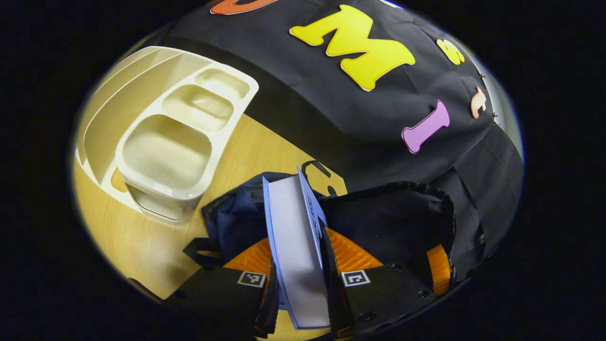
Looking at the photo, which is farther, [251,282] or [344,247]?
[344,247]

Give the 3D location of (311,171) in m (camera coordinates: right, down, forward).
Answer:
(0.034, -0.005, 0.555)

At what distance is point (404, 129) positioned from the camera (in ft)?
1.506

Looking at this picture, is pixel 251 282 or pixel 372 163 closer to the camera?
pixel 251 282

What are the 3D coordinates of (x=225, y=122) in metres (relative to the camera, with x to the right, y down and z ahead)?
(-0.095, -0.070, 0.158)

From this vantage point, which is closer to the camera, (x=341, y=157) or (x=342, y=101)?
(x=342, y=101)

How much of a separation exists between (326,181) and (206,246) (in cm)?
50.4

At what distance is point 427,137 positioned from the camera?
45.5 cm

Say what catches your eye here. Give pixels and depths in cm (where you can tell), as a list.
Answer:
- cream plastic bookshelf (165, 142)
- schoolbag (393, 222)
- pale blue book (296, 246): 10.4 cm
- wooden desk (142, 237)

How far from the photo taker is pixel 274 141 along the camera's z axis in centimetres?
48.8

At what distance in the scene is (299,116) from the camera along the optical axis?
17.91 inches

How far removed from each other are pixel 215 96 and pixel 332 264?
233 mm

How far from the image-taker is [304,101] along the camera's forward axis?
1.341ft

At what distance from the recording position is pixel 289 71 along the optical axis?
0.336 metres

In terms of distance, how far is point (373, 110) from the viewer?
16.83 inches

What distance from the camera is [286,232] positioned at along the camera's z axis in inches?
4.43

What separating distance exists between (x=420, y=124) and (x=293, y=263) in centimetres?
65.9

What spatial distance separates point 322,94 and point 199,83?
1.187 ft
